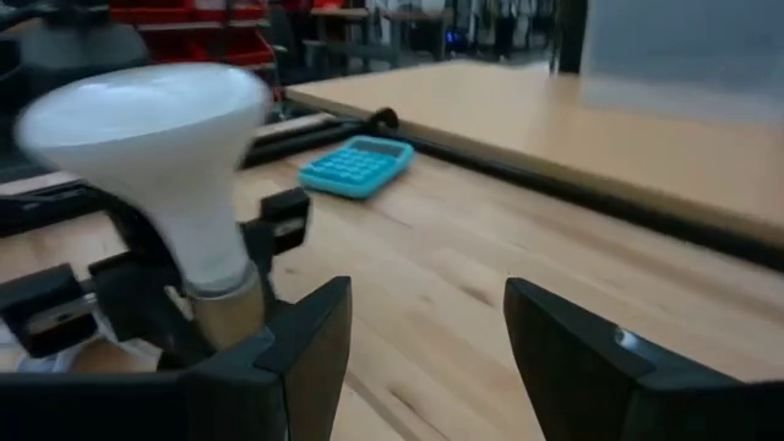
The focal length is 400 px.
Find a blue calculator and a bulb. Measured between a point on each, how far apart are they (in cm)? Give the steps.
Blue calculator: pixel (352, 172), depth ≈ 50.5 cm
Bulb: pixel (145, 129), depth ≈ 14.2 cm
Gap in the image plane ≈ 4.5 cm
Depth gap = 50.5 − 14.2 = 36.3 cm
Total distance = √(gap in the image plane² + depth gap²) = √(4.5² + 36.3²) = 36.6 cm
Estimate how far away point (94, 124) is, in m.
0.14
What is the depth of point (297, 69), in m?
3.44
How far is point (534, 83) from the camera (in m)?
1.07
